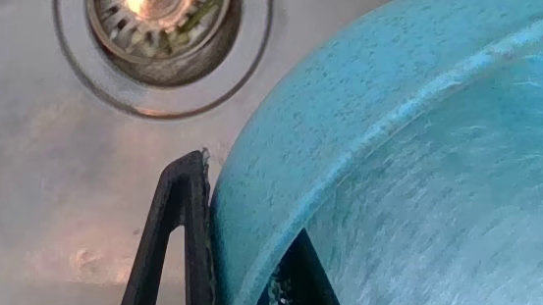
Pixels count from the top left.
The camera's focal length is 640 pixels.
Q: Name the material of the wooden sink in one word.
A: Metal
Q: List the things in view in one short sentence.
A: A blue bowl, a metal sink, a drain with bits of food in it, and black gripper fingers are in view.
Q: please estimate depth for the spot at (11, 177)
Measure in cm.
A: 30
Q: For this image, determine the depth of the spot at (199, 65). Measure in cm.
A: 34
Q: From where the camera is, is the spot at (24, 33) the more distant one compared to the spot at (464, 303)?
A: yes
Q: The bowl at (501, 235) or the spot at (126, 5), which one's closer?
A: bowl at (501, 235)
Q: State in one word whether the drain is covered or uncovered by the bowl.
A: Uncovered
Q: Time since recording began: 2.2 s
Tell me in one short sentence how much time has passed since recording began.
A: 2.2 seconds have passed since recording began.
